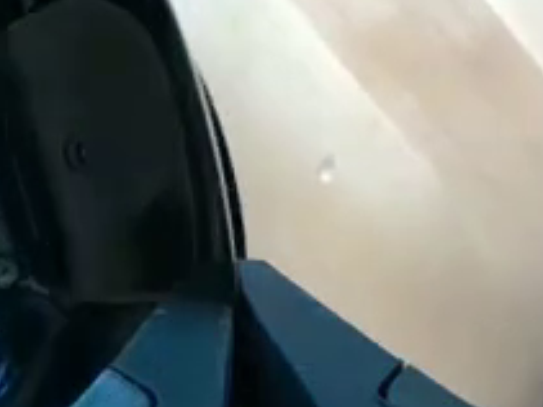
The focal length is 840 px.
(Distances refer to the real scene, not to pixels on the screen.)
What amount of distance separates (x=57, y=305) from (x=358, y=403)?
0.070 m

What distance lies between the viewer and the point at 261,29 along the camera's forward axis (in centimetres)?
19.7

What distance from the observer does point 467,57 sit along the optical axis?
0.217 metres

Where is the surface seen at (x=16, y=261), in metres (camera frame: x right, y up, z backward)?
(-0.040, -0.009, -0.129)

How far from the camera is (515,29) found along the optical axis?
224mm

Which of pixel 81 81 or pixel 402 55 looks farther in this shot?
pixel 402 55

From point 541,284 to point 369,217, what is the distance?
0.160 ft

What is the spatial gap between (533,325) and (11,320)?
134 millimetres

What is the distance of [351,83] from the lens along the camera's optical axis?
204mm

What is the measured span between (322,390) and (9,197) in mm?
73

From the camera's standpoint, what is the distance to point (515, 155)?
0.717ft

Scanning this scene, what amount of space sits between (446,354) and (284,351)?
0.428 ft

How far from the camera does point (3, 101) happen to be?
12.5cm

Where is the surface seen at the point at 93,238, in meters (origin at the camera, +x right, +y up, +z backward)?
(-0.026, -0.005, -0.122)

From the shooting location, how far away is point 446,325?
0.672 ft

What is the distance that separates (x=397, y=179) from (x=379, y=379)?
133mm

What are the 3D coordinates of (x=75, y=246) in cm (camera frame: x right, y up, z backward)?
(-3.0, -0.6, -12.4)

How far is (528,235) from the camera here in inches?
8.54

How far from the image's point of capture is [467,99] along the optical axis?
0.216 meters

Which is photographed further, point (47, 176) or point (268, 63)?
point (268, 63)
